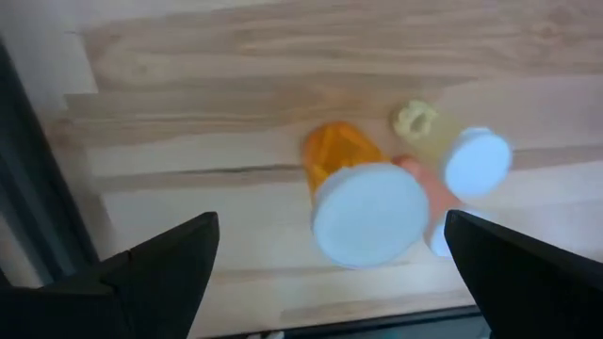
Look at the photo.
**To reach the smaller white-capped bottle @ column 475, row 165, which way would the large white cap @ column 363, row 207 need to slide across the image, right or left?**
right

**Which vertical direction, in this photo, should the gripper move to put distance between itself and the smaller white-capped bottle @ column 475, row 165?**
down

